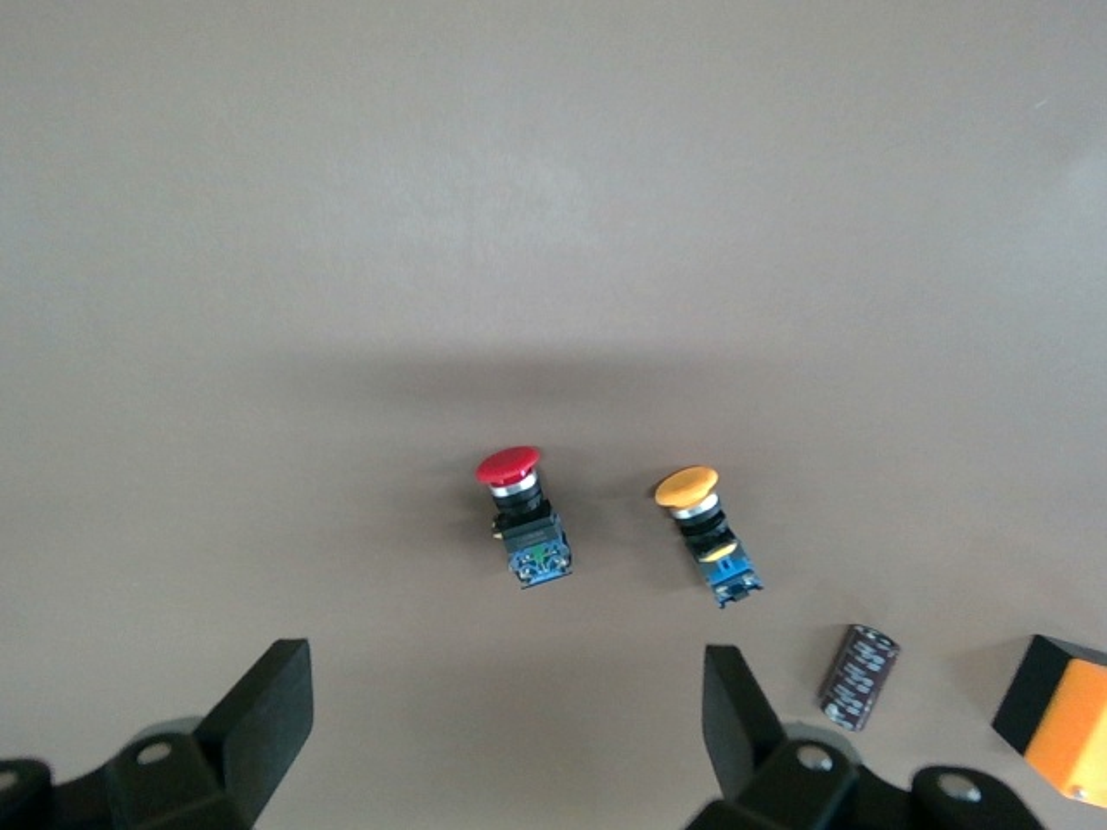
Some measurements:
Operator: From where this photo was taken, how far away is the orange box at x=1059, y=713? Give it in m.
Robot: 0.421 m
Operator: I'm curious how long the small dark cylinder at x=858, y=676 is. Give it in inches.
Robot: 2.6 in
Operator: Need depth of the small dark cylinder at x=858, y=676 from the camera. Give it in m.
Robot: 0.424 m
